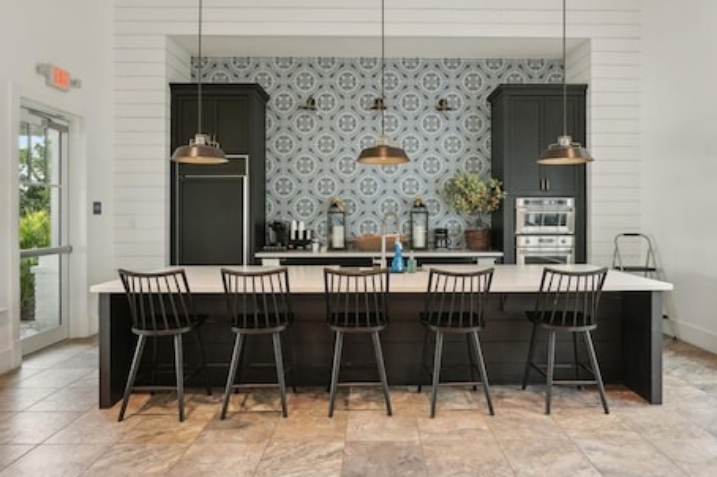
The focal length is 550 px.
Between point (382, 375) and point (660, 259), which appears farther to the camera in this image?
point (660, 259)

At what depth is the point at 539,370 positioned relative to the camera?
3.60m

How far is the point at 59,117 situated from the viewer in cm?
518

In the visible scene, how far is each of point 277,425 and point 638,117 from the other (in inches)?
193

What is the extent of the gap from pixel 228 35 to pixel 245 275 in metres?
3.52

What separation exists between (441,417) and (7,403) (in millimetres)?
2764

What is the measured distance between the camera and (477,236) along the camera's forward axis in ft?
20.5

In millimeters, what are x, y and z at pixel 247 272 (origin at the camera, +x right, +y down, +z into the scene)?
(-646, 195, 3268)

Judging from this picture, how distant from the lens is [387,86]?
6.56m

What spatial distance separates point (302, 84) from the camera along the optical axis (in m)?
6.53

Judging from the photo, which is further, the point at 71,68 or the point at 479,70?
the point at 479,70

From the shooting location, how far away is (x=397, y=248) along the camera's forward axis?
4.14 meters

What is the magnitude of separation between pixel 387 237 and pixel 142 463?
388 cm

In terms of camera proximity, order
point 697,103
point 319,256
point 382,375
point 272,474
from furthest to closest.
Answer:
point 319,256 → point 697,103 → point 382,375 → point 272,474

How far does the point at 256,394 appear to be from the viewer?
12.5 ft

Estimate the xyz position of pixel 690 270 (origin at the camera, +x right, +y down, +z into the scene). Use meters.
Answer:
(3.05, 0.29, 4.99)

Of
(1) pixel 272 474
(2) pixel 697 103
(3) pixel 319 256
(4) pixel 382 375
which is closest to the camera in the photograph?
(1) pixel 272 474

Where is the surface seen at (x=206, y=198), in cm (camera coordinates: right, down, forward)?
(-159, -43, 586)

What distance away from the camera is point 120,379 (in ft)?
12.1

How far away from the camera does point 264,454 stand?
289 cm

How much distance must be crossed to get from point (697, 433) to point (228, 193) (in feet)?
14.8

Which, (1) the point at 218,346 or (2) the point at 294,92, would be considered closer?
(1) the point at 218,346

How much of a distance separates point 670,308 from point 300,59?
189 inches
